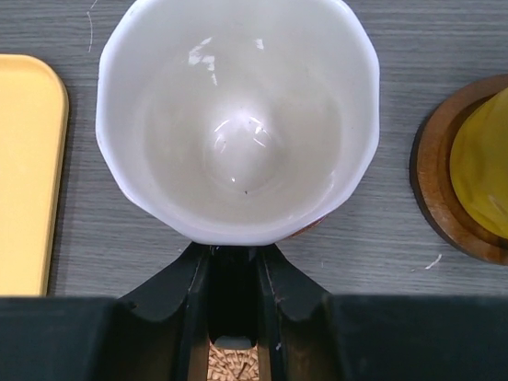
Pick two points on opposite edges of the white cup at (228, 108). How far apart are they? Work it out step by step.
True span ≈ 7.9 cm
Edge pixels: (97, 108), (377, 108)
Span in the image = 377 - 97 = 280 px
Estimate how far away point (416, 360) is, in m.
0.03
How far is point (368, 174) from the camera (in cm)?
21.6
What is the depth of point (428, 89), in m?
0.22
